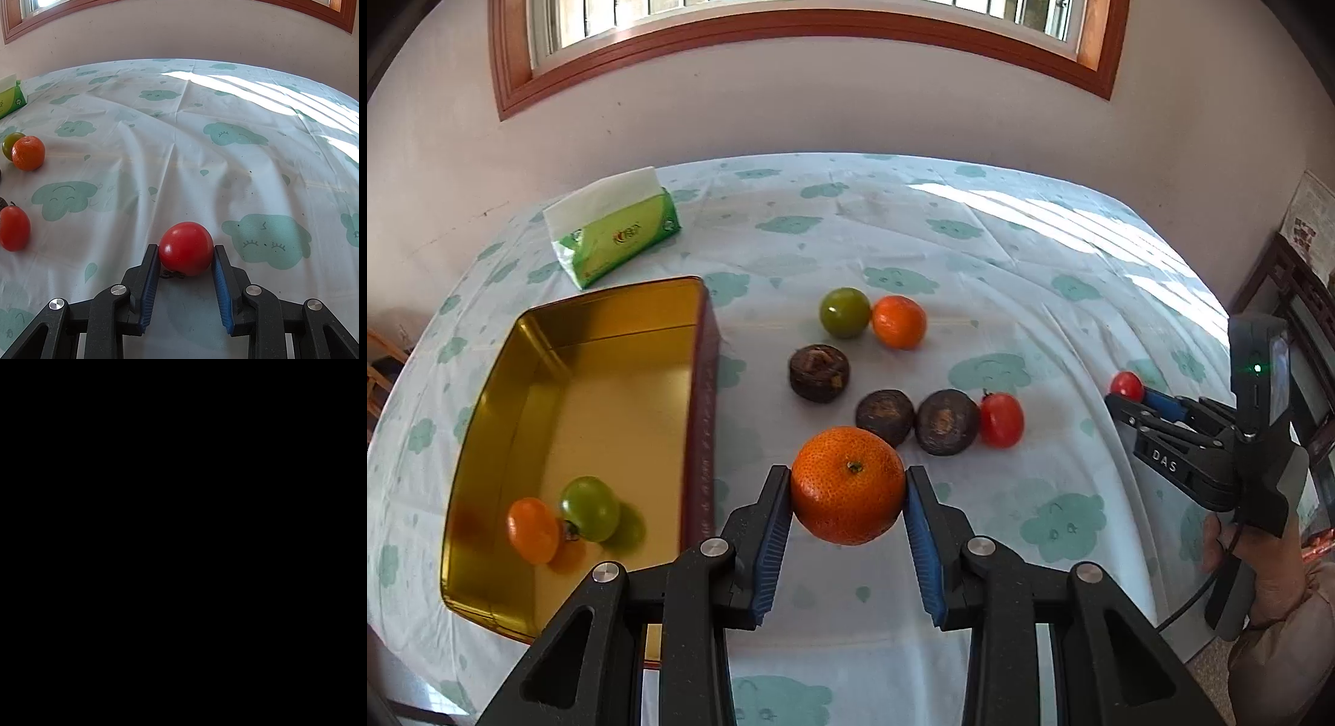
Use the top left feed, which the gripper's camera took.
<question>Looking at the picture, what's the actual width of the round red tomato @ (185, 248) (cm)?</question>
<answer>~3.0 centimeters</answer>
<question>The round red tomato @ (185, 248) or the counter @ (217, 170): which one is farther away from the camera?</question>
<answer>The counter</answer>
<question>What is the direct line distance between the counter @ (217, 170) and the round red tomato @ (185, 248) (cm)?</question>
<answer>~9.1 centimeters</answer>
